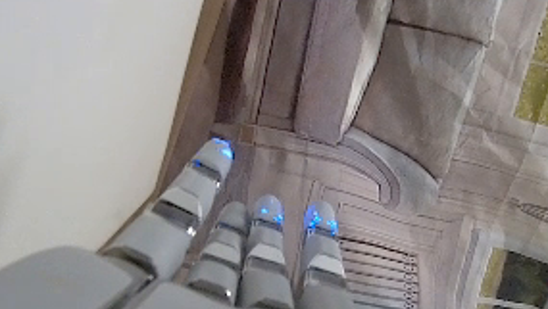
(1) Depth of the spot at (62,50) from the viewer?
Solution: The depth is 0.255 metres.
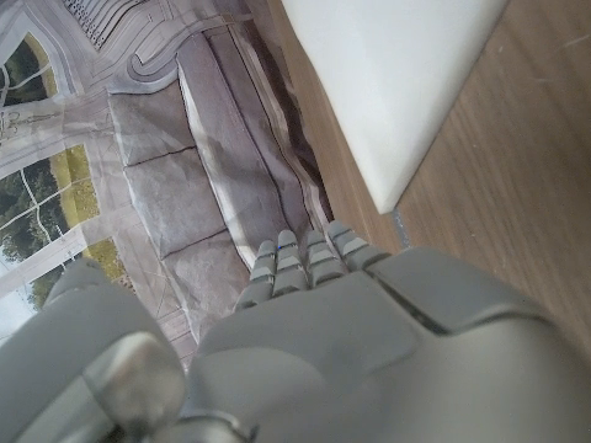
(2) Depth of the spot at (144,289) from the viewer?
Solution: The depth is 0.475 metres.
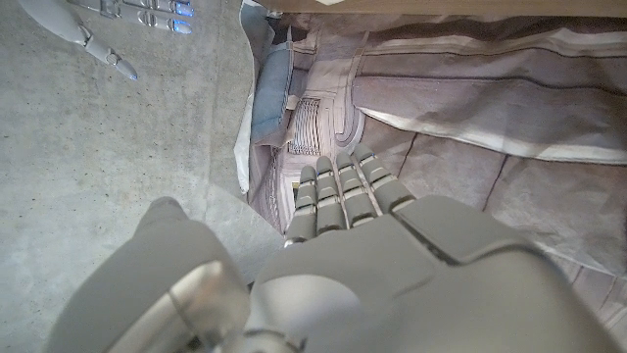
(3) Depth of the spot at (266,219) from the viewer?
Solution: The depth is 1.032 metres.
